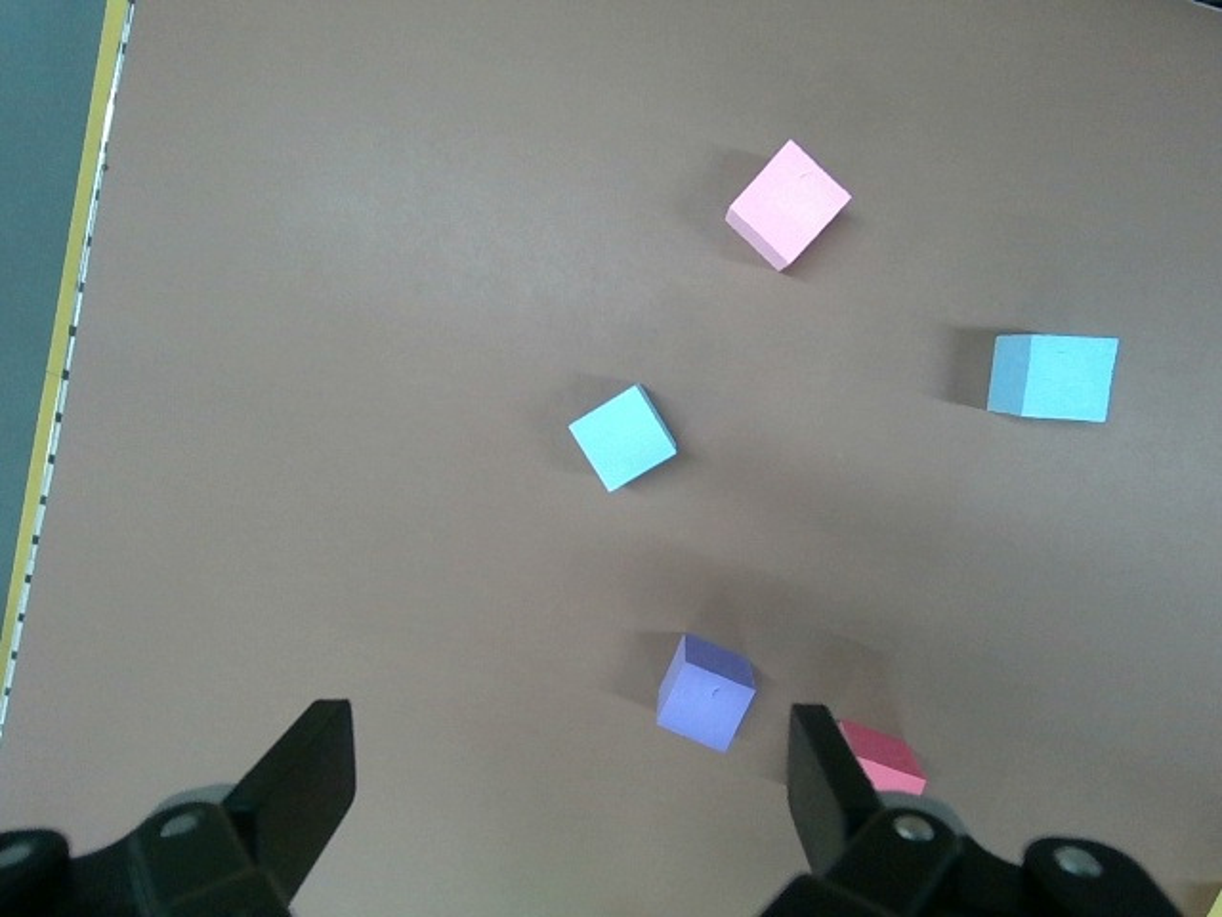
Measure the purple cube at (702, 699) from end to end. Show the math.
Real size ≈ 7.7 cm
Edge pixels: (687, 736), (724, 650)
Apparent size = √((724 − 687)² + (736 − 650)²) = 94 px
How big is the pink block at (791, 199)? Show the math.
Real size ≈ 6.8 cm
Edge pixels: (751, 243), (820, 169)
Apparent size = √((820 − 751)² + (243 − 169)²) = 101 px
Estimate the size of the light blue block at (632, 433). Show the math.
Real size ≈ 6.4 cm
Edge pixels: (588, 460), (660, 417)
Apparent size = √((660 − 588)² + (460 − 417)²) = 84 px
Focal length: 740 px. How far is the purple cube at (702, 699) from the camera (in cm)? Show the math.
Depth = focal length × real size / apparent size = 740 × 7.7 / 94 = 60.6 cm
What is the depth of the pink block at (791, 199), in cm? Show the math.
Depth = focal length × real size / apparent size = 740 × 6.8 / 101 = 49.8 cm
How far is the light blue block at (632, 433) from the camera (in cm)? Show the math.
Depth = focal length × real size / apparent size = 740 × 6.4 / 84 = 56.4 cm
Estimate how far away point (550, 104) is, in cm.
58.5
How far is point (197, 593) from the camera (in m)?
0.672
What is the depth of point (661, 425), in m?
0.576
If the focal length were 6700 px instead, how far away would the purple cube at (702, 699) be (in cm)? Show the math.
Depth = focal length × real size / apparent size = 6700 × 7.7 / 94 = 548.8 cm
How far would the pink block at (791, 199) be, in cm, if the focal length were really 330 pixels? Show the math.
Depth = focal length × real size / apparent size = 330 × 6.8 / 101 = 22.2 cm
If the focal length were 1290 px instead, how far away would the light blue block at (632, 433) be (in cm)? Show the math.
Depth = focal length × real size / apparent size = 1290 × 6.4 / 84 = 98.3 cm
